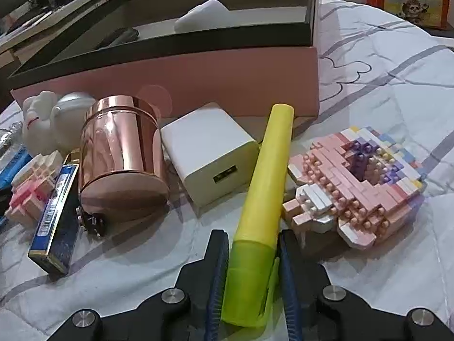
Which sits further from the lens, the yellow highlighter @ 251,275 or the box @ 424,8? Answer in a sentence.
Out of the box @ 424,8 and the yellow highlighter @ 251,275, the one further from the camera is the box.
